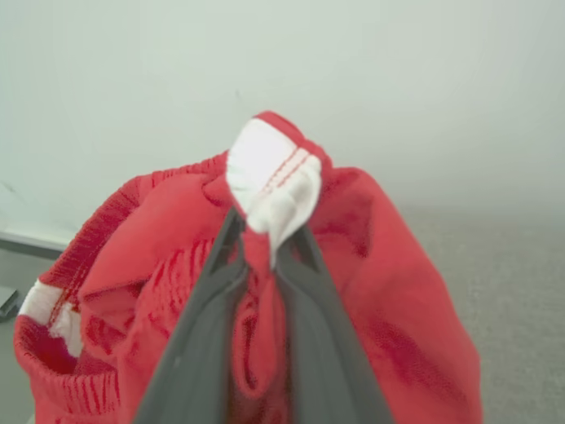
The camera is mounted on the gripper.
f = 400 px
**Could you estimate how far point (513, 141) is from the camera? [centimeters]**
Around 38.7 centimeters.

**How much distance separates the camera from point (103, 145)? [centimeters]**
51.5 centimeters, roughly.

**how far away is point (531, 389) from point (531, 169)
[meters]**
roughly 0.266 meters

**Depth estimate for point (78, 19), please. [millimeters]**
Roughly 429 millimeters.

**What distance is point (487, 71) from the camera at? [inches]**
14.2 inches, roughly.

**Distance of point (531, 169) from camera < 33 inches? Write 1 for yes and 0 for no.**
1

